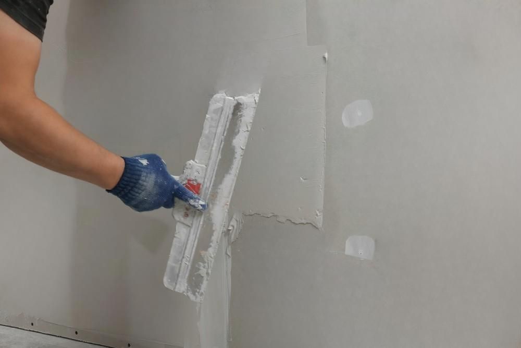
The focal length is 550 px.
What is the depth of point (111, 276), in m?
1.194
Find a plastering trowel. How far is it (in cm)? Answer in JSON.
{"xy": [211, 190], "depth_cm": 94.7}
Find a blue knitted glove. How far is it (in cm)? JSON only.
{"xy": [151, 186], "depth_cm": 90.0}
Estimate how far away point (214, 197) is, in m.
0.947
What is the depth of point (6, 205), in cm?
132.5
